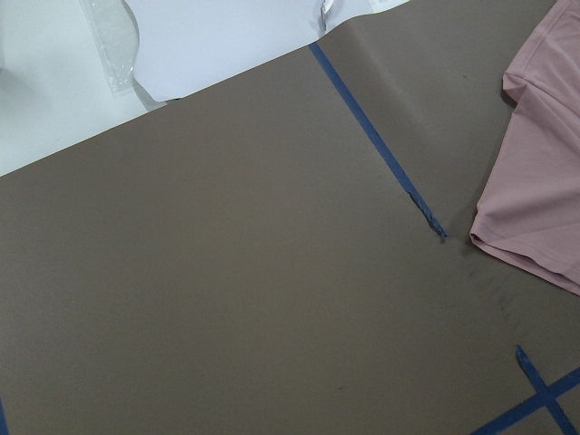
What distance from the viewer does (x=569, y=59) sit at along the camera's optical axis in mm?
446

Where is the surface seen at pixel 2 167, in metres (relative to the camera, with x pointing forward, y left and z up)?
(0.539, 0.370, 0.068)

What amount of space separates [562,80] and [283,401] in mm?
423

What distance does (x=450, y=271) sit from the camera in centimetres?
37.3

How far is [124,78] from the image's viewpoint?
1.905 ft

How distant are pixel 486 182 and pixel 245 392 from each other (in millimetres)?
290

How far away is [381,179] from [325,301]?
0.422ft

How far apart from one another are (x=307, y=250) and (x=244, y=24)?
0.384 m

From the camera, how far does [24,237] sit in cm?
39.4

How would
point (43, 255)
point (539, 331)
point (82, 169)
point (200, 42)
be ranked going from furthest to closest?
point (200, 42), point (82, 169), point (43, 255), point (539, 331)

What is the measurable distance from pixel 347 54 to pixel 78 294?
35.9 centimetres

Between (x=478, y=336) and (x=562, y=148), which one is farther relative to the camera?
(x=562, y=148)

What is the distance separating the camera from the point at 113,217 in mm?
399

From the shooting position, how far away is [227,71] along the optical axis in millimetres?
573

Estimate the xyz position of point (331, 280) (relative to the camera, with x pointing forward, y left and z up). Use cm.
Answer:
(37.3, -3.6, -5.4)

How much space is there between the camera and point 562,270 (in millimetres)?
368

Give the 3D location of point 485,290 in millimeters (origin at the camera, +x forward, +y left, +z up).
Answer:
(366, -169, -61)

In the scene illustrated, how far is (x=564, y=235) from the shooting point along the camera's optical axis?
381mm

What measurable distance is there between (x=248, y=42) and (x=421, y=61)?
25.6cm

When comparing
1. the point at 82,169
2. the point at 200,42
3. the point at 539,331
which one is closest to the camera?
the point at 539,331

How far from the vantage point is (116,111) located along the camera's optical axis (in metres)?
0.563

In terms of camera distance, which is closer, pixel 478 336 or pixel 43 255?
pixel 478 336

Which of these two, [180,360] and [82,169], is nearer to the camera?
[180,360]
